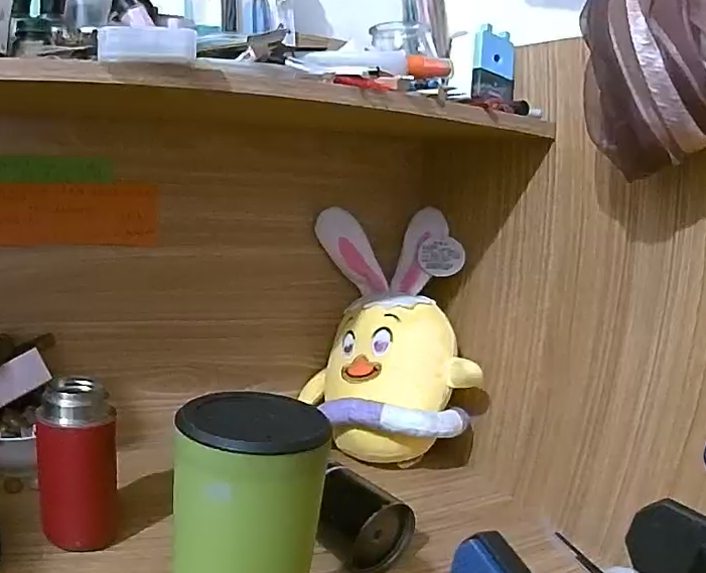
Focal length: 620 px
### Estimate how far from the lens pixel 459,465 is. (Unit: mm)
683

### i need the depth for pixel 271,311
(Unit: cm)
70

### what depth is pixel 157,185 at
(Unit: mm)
611

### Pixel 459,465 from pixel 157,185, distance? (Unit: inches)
18

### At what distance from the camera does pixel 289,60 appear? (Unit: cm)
45

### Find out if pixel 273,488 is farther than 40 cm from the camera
No

